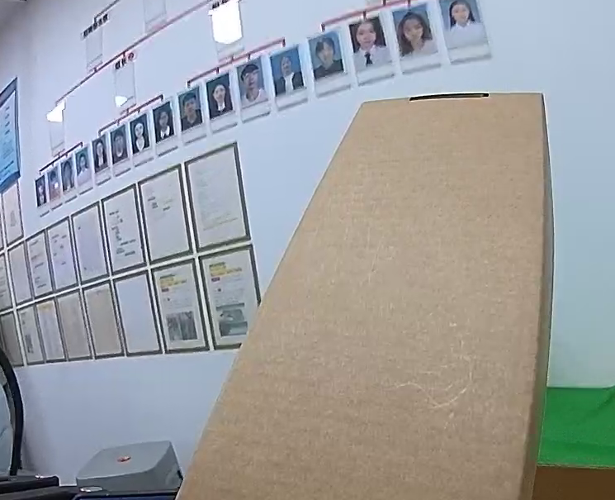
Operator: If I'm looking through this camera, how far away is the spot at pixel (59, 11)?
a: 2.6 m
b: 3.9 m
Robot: a
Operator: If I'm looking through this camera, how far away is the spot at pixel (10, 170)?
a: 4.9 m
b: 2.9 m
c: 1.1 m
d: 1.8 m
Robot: b
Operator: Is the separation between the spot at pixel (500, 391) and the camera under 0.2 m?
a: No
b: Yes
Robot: b
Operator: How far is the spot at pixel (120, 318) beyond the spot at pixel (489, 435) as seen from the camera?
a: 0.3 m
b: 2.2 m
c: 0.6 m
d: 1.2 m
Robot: b
